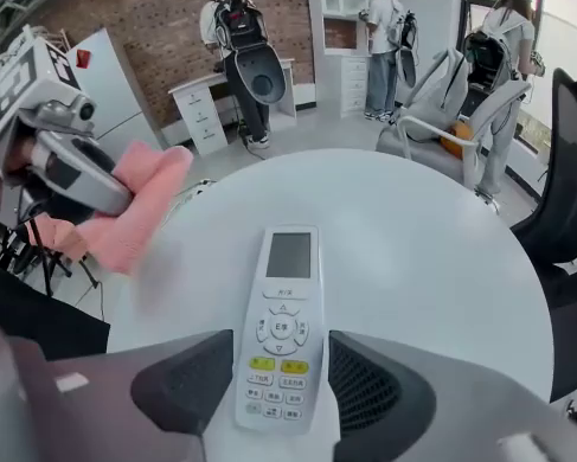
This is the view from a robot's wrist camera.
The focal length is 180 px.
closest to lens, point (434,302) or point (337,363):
point (337,363)
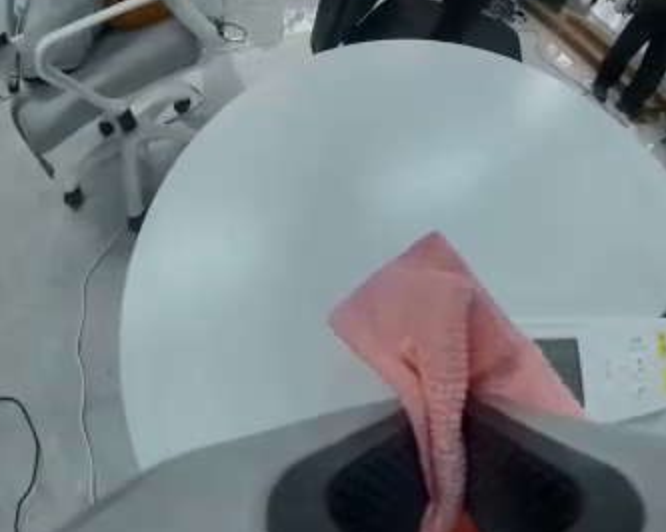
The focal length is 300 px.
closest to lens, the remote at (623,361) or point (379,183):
remote at (623,361)
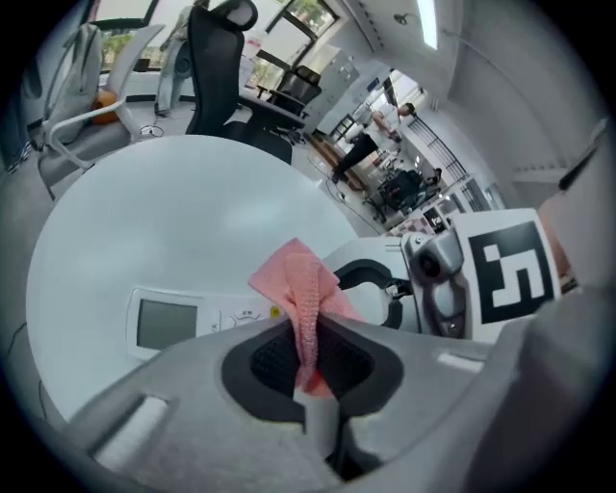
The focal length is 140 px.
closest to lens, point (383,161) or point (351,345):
point (351,345)
